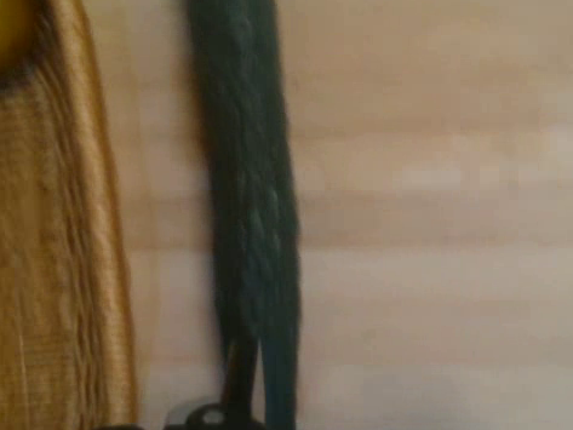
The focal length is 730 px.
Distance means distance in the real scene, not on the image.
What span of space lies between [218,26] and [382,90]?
0.077 metres

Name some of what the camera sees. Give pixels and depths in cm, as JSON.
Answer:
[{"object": "cucumber", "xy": [248, 181], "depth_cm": 31.4}, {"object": "basket wall", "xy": [7, 302], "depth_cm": 31.6}]

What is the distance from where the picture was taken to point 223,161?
1.046 ft

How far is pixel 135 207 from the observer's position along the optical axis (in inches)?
12.72

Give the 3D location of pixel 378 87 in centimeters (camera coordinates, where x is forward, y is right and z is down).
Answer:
(32.0, 4.0, -5.5)

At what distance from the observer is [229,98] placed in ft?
1.049

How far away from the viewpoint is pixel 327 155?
0.318 m

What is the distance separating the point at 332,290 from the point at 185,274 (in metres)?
0.064

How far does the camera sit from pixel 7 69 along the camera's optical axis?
0.324 m

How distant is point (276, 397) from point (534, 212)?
132 mm

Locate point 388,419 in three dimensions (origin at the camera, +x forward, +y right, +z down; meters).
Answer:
(0.300, 0.042, 0.084)

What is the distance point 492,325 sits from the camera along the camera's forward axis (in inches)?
11.84

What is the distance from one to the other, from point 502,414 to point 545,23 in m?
0.165

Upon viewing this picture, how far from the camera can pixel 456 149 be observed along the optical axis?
0.312 metres

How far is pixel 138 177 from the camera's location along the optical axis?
325 mm
